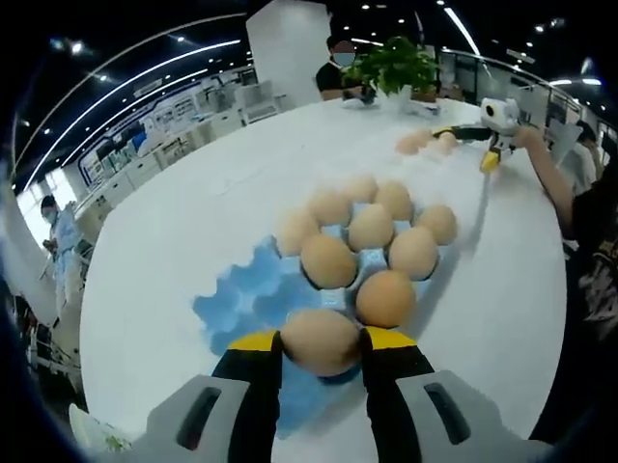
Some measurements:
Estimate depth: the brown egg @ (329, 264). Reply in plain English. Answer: 0.154 metres.
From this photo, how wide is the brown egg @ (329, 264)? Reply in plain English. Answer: It measures about 0.048 metres.
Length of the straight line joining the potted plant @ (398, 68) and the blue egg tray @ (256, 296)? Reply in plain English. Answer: That's roughly 0.789 metres.
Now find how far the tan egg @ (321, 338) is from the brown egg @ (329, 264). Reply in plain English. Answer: Somewhere around 0.065 metres.
